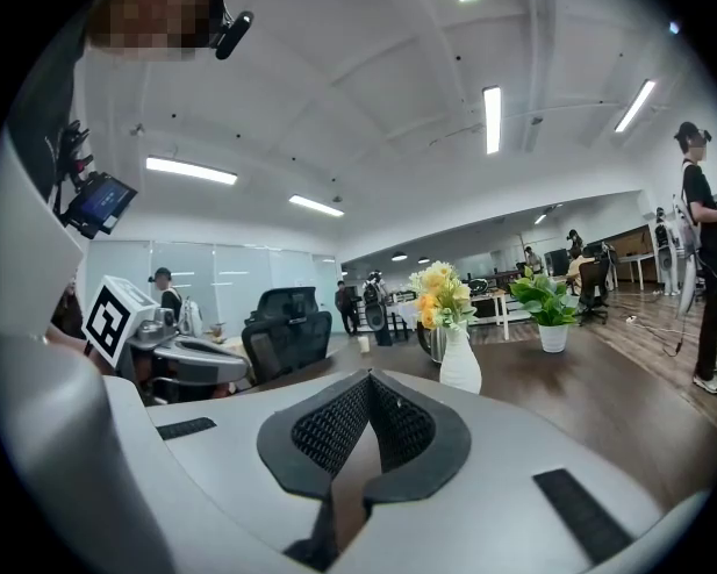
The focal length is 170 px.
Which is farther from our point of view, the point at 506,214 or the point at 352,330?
the point at 352,330

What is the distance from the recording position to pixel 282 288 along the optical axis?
0.812 m

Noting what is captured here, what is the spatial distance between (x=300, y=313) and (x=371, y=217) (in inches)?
159.49

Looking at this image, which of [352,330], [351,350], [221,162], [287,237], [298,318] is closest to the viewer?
[298,318]

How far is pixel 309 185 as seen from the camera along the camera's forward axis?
136.13 inches

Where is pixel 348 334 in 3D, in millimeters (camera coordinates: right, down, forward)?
(-296, 1315, 4832)

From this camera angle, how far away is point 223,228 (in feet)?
9.167

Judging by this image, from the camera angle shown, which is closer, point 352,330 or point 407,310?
point 407,310

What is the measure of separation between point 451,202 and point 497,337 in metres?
2.736

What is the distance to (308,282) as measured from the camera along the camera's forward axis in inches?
164.45

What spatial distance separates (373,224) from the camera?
434.9cm

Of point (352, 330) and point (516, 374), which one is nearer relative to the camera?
point (516, 374)

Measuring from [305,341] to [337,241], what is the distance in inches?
179.10

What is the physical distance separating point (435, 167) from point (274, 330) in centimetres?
417.9

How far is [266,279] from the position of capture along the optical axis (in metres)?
3.363

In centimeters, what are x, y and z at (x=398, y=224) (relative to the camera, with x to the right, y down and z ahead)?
(92.2, -146.8, 395.4)

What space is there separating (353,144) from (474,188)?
2.490 meters

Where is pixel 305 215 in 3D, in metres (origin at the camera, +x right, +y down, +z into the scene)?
(-1.393, -1.845, 4.305)

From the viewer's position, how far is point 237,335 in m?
2.701

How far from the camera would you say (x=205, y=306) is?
2386 millimetres

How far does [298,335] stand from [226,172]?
2.383 meters

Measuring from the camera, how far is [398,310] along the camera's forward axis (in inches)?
125.00

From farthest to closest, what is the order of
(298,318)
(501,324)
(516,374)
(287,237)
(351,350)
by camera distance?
(287,237)
(501,324)
(351,350)
(298,318)
(516,374)
